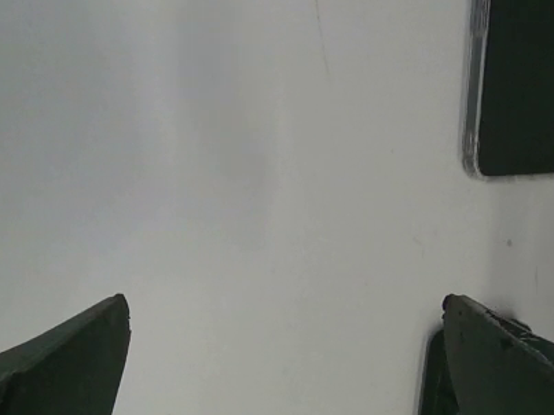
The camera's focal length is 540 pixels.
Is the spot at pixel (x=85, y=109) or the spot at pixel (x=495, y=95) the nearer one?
The spot at pixel (x=85, y=109) is closer to the camera.

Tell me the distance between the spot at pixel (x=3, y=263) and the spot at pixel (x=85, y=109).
Somewhere around 74 millimeters.

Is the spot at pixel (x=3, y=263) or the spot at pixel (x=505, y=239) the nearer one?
The spot at pixel (x=3, y=263) is closer.

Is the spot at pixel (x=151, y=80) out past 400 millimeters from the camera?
No

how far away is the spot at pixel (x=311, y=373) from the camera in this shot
It's roughly 295 millimeters from the lens.

